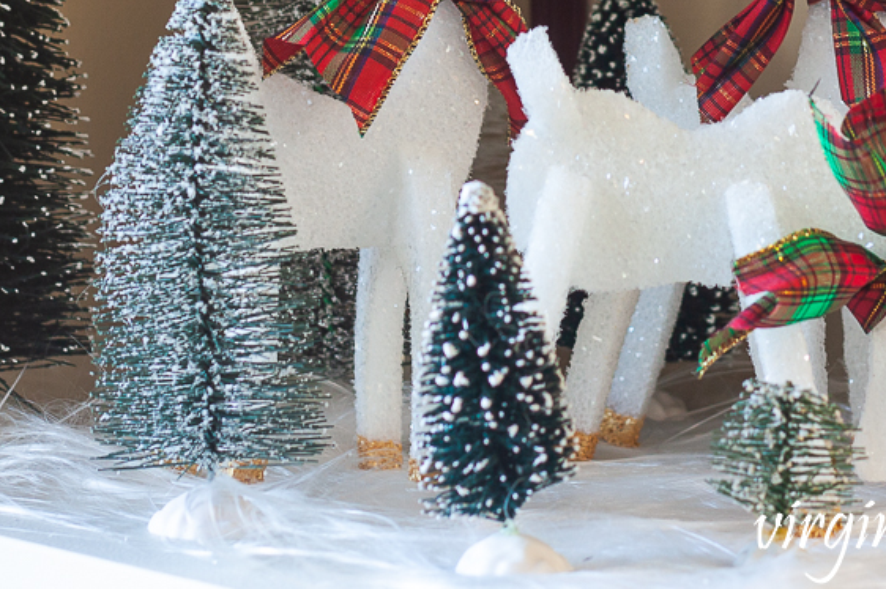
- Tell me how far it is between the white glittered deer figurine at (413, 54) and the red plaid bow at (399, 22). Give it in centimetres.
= 1.8
